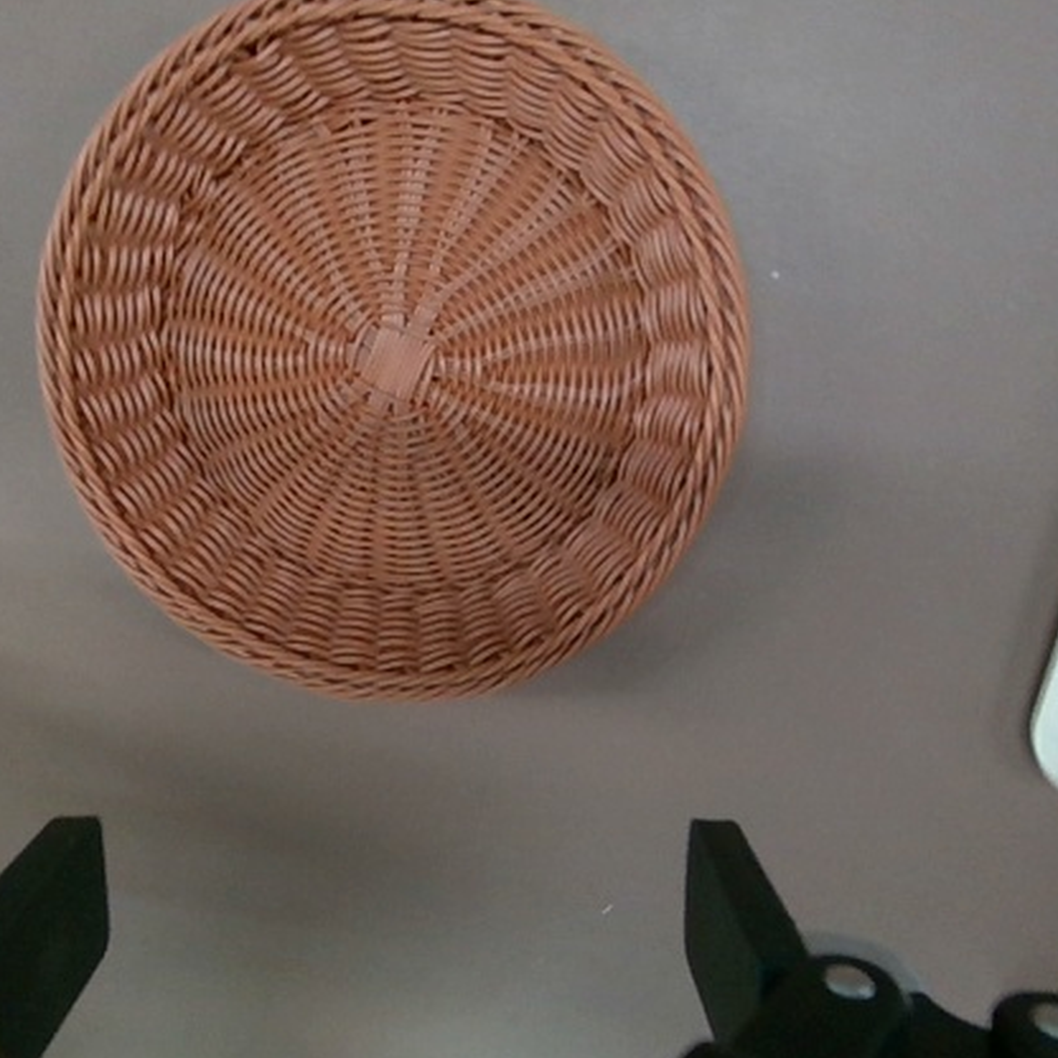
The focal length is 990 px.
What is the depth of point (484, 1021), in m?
0.540
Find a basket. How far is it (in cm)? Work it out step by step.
Pixel: (395, 298)
Endpoints: (39, 335), (746, 335)
Size in pixels = 746 - 39 = 707 px
True size: about 28.9 cm
Depth = focal length * true size / size in pixels = 990 * 28.9 / 707 = 40.5 cm
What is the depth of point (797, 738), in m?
0.475
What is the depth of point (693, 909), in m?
0.143
